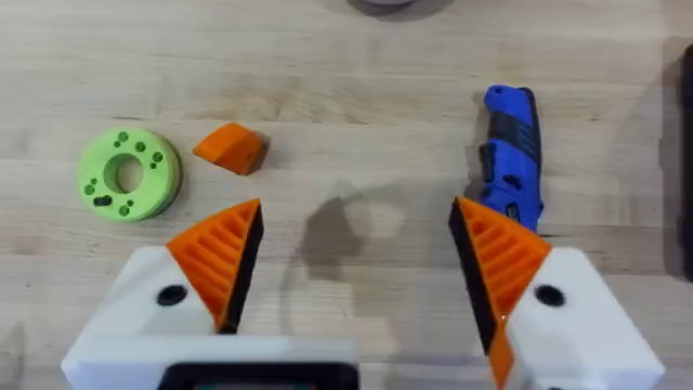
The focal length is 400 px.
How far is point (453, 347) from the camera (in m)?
0.369
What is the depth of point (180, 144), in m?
0.387
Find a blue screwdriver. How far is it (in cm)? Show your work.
Location: (509, 153)
Endpoints: (480, 157), (540, 159)
Size in the image = sqrt((540 - 480)**2 + (159 - 157)**2) = 60 px
Real size ~ 5.1 cm
Distance = focal length * real size / size in the image = 400 * 5.1 / 60 = 34.0 cm
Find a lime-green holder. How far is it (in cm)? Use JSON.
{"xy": [128, 174], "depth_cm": 38.3}
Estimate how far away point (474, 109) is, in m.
0.387
